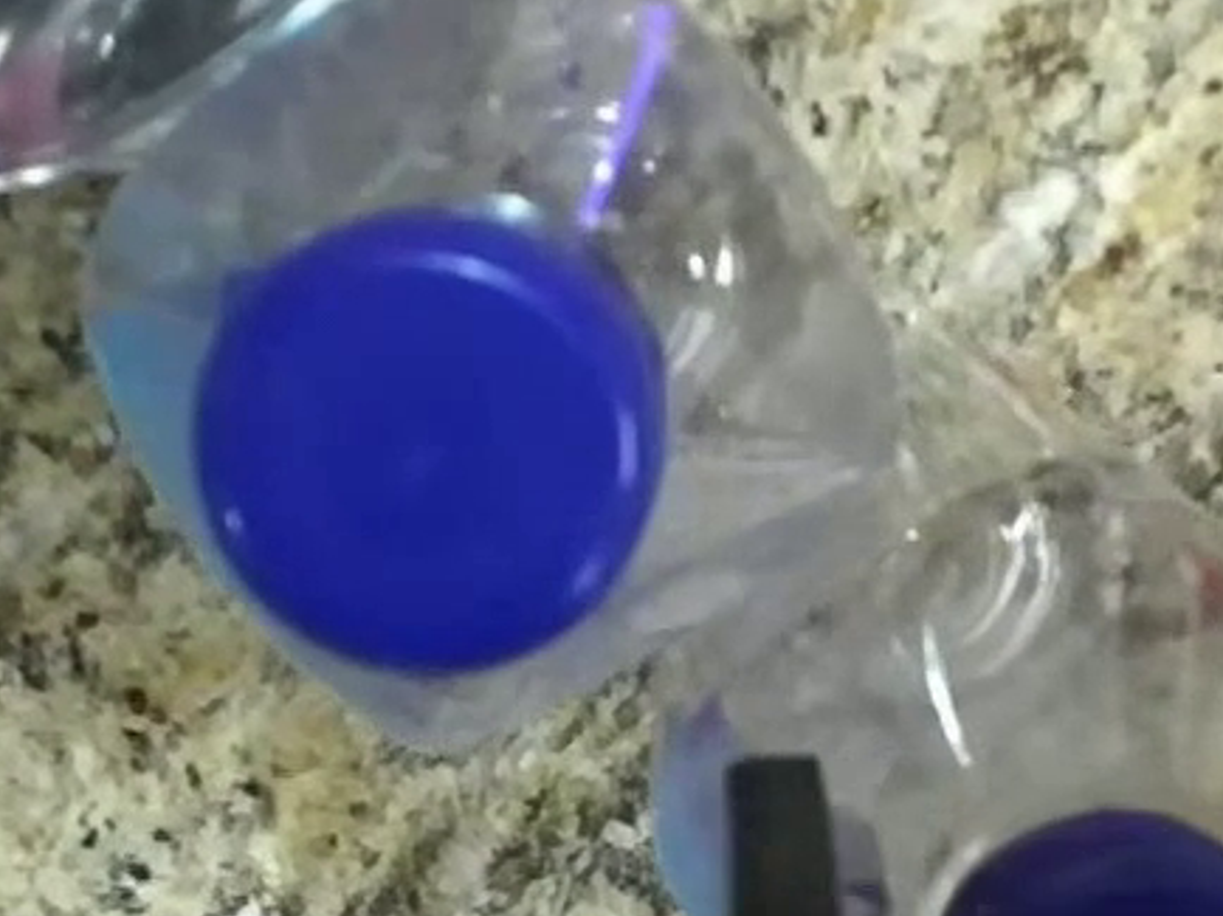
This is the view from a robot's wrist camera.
The real-world width of the blue cap at pixel 438,387 is close to 29 millimeters.
